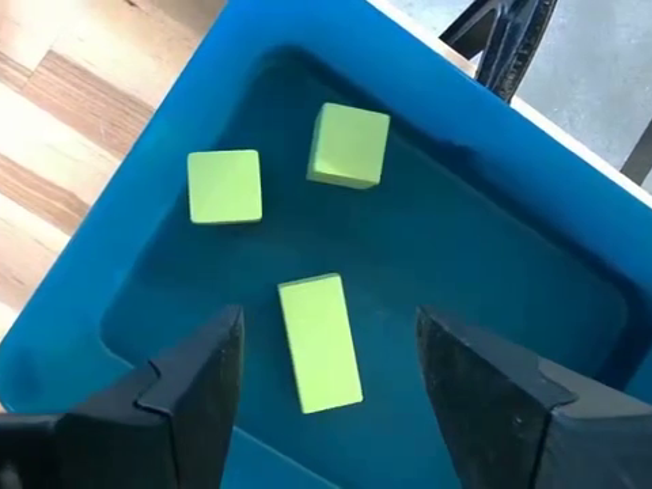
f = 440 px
Input: Could you check which is nearer to the camera, the surface at column 601, row 444 or the surface at column 529, row 159? Return JSON.
Output: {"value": "surface at column 601, row 444"}
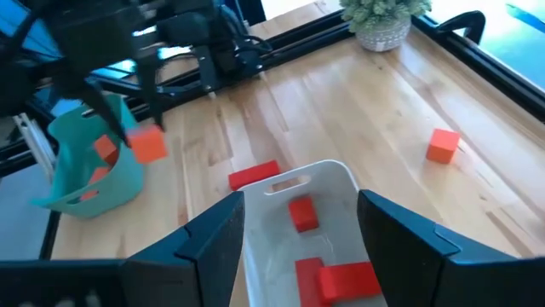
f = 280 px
Input: Could you check which is nearer to the camera, the surface at column 64, row 165 or the surface at column 411, row 234? Return JSON.
Output: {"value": "surface at column 411, row 234"}
